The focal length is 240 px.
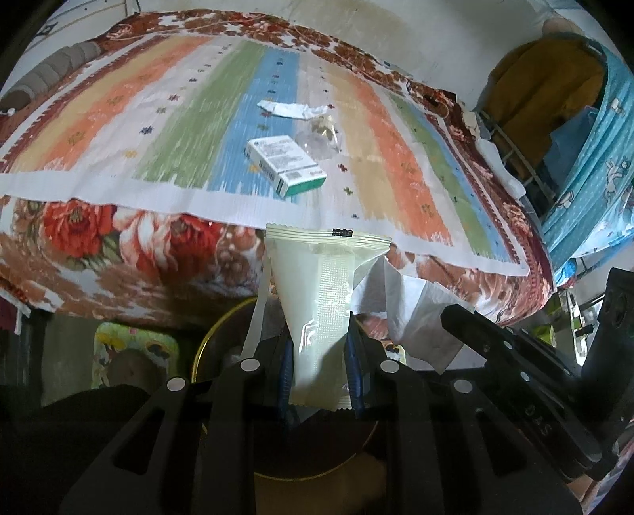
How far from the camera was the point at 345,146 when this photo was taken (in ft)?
1.433

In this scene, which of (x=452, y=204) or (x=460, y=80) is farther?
(x=460, y=80)

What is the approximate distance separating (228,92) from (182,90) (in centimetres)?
10.0

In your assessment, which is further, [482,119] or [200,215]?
[482,119]

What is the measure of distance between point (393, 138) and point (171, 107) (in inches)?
20.55

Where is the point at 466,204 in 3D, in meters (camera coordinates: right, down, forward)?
(0.397, -0.157, 0.565)

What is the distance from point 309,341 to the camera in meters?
0.098

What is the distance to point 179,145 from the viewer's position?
27.3 cm

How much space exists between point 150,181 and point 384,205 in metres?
0.351

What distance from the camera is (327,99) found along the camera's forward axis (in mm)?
522

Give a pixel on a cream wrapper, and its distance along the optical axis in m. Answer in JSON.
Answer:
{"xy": [321, 301], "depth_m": 0.101}

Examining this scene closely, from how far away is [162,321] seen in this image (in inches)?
15.99

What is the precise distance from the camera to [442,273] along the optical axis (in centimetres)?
37.7

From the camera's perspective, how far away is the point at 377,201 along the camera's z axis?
0.384 meters

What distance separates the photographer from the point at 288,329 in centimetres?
10.1

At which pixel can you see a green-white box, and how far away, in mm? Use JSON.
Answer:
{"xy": [287, 164], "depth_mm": 295}

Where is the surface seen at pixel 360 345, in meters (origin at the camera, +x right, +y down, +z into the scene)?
(0.015, 0.033, 0.090)

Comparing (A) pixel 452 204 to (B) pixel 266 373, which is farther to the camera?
(A) pixel 452 204

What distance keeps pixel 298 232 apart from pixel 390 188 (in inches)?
14.33
